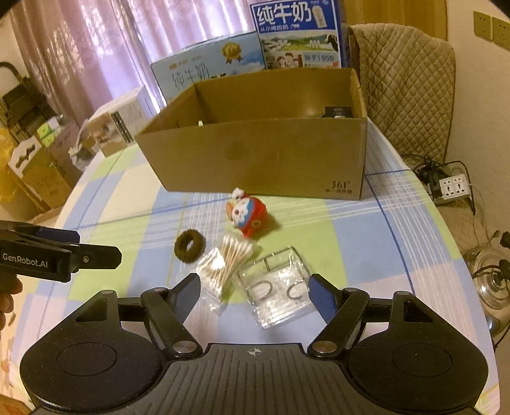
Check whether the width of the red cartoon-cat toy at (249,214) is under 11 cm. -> yes
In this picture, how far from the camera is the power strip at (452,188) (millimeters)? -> 569 mm
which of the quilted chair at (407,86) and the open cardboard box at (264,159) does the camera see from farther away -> the quilted chair
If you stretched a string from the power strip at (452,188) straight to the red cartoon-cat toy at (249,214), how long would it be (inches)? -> 27.9 in
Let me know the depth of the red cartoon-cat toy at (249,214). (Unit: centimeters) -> 29.0 cm
